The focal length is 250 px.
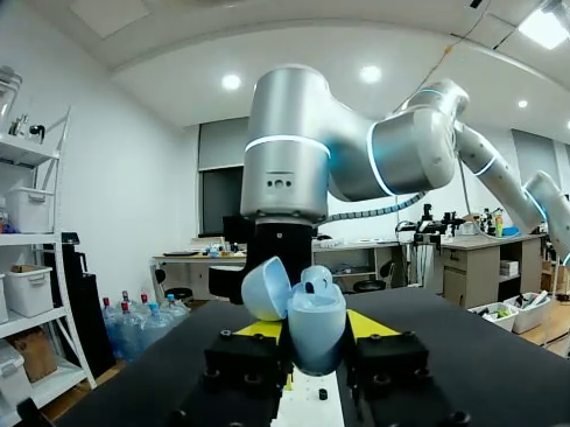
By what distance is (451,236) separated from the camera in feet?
5.66

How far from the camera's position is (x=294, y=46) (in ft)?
5.69

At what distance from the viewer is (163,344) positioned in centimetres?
39.9

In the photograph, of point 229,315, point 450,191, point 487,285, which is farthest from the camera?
point 450,191

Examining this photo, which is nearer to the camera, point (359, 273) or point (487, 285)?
point (487, 285)

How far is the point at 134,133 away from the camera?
7.239 feet

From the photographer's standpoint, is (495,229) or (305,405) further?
(495,229)

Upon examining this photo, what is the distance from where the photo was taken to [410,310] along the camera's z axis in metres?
0.48

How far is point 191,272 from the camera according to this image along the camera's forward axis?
291.8cm

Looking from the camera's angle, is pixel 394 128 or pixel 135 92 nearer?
pixel 394 128

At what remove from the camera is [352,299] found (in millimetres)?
652

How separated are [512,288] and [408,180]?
87.05 inches

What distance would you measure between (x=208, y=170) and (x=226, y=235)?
1078 mm

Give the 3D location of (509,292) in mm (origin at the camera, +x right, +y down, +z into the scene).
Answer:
(1898, 678, 1353)

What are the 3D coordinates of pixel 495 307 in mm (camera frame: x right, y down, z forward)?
(1462, 667, 1153)

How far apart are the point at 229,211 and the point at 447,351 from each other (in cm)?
308.9

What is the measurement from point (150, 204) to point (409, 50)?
3070mm

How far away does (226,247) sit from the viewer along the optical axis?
250.9 centimetres

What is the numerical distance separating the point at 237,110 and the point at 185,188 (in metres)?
1.24

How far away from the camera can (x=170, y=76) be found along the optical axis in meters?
1.96

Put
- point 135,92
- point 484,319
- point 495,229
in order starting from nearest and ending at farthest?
point 484,319, point 495,229, point 135,92

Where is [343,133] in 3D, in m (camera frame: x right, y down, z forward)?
(0.064, -0.091, 0.263)

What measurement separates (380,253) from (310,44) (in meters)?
2.20
